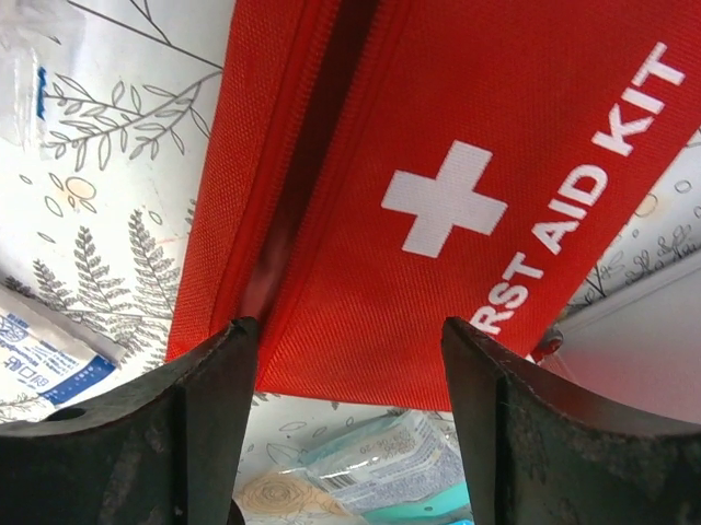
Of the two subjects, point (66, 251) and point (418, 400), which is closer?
point (66, 251)

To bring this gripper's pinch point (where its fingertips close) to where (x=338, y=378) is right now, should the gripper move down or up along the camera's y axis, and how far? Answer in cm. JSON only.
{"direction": "down", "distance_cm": 2.3}

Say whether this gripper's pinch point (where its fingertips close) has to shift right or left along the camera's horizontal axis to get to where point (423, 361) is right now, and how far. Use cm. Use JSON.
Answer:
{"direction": "right", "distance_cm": 2.7}

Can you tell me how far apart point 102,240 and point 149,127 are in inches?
1.66

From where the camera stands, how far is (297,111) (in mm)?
114

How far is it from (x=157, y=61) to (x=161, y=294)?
7.8 centimetres

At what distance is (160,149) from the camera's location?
0.447 feet

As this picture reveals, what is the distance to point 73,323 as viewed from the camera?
16.8 centimetres

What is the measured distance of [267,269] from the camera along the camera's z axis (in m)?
0.143

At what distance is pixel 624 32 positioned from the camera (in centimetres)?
11.3

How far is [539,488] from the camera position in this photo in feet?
0.237

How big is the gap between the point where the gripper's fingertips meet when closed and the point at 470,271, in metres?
0.042

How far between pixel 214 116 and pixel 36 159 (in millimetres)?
54

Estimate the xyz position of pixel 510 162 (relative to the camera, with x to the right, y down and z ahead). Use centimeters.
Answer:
(4.4, -2.8, 13.0)

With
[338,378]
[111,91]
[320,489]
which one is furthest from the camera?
[320,489]

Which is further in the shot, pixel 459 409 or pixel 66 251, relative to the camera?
pixel 66 251

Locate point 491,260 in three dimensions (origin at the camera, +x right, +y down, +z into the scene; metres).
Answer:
(0.044, 0.000, 0.149)

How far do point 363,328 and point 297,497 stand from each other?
0.143 m

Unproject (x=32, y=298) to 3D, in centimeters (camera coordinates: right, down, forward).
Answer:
(-10.8, 1.2, 16.0)

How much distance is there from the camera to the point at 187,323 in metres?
0.154

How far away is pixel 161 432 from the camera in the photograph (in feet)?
0.249

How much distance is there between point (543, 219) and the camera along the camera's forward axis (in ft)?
0.465

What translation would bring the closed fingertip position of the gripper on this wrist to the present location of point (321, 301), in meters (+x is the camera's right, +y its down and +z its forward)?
(-0.009, -0.008, 0.002)

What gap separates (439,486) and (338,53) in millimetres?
214

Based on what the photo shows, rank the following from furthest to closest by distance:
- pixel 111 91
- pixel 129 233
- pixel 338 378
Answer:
1. pixel 338 378
2. pixel 129 233
3. pixel 111 91

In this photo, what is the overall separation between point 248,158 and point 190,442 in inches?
2.74
